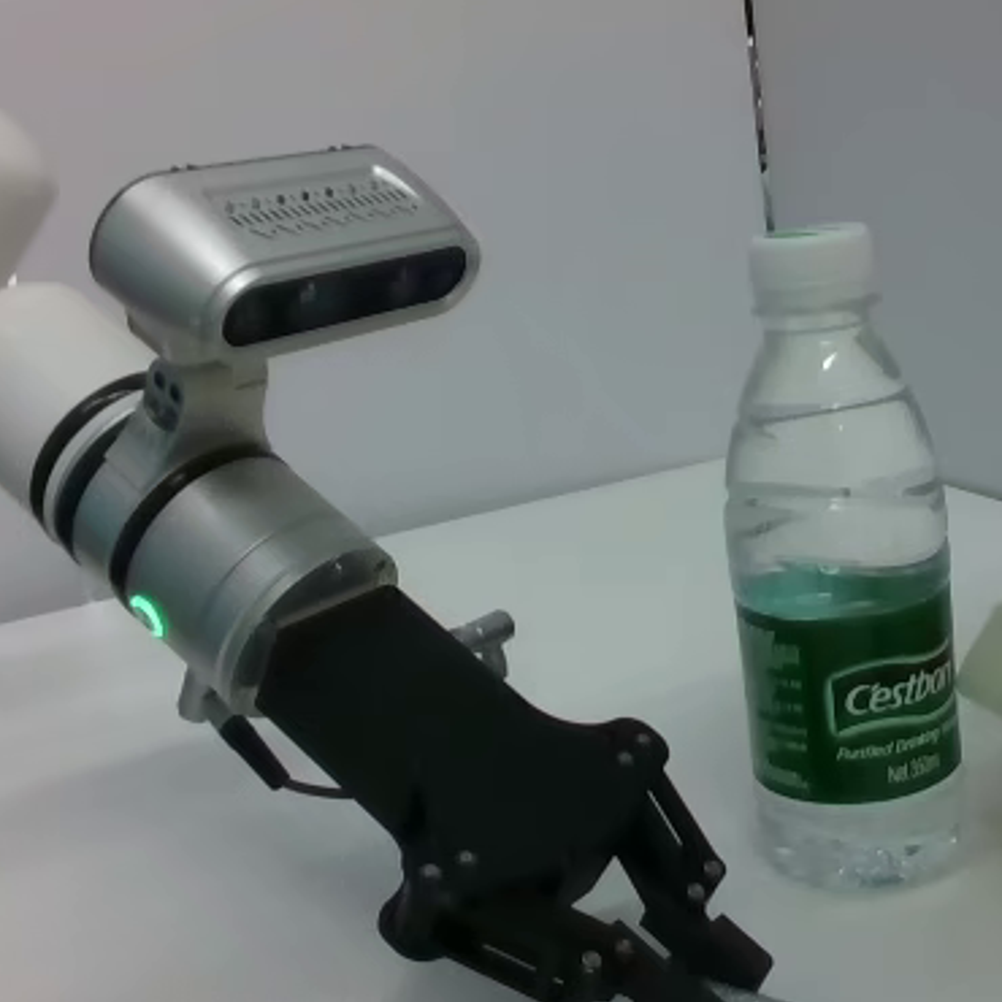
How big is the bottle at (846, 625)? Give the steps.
True size: about 17.5 cm
Opposite edges: (807, 231), (872, 886)
Size in the image = sqrt((872 - 807)^2 + (886 - 231)^2) = 658 px
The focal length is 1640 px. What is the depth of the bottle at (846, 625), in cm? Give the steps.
Distance from the camera = focal length * true size / size in the image = 1640 * 17.5 / 658 = 43.6 cm
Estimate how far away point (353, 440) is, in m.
0.885
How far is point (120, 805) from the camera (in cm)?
57.5
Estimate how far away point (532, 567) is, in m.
0.798
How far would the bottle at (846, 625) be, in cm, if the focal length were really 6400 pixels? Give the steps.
Distance from the camera = focal length * true size / size in the image = 6400 * 17.5 / 658 = 170.2 cm
